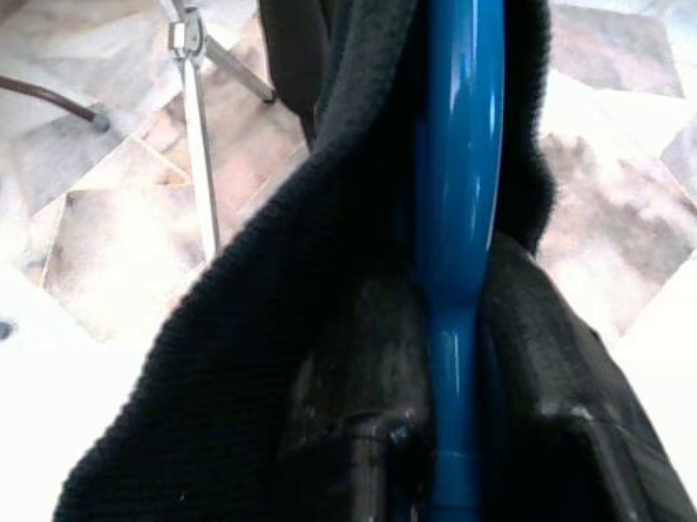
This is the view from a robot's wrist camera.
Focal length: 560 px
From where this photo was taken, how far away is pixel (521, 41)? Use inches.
Pixel (521, 41) appears at a camera distance of 3.1 in.
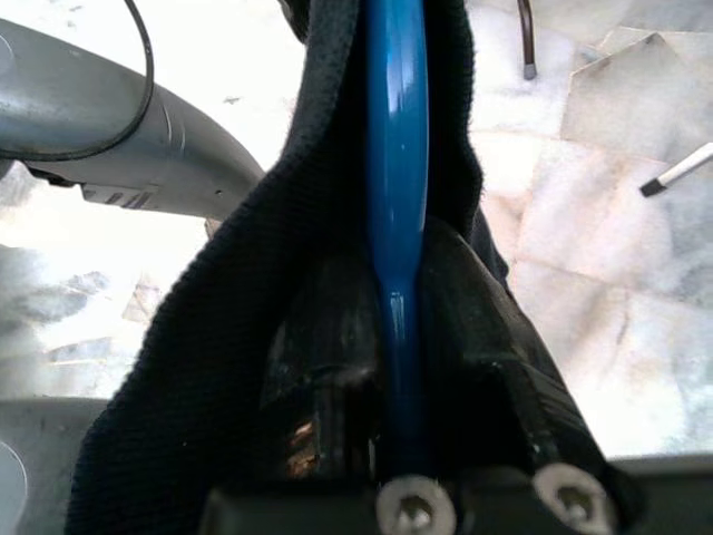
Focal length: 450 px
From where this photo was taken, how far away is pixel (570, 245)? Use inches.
Pixel (570, 245) appears at a camera distance of 33.5 in.
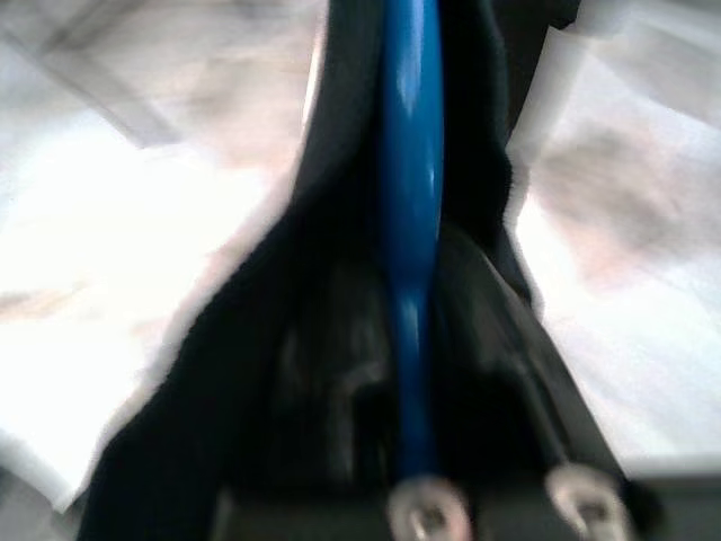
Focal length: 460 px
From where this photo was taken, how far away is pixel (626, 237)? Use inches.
Pixel (626, 237) appears at a camera distance of 35.5 in.
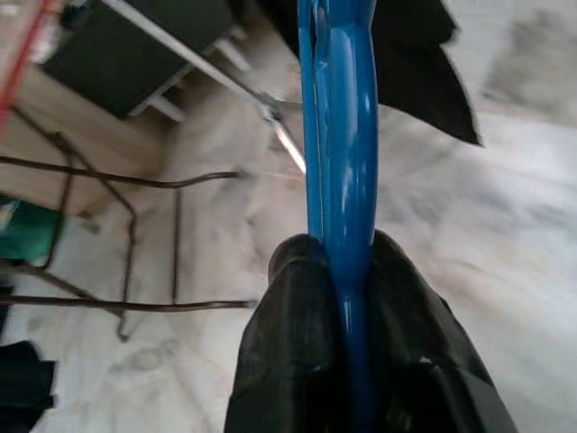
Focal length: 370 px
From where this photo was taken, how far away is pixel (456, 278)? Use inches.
Pixel (456, 278) appears at a camera distance of 30.8 in.
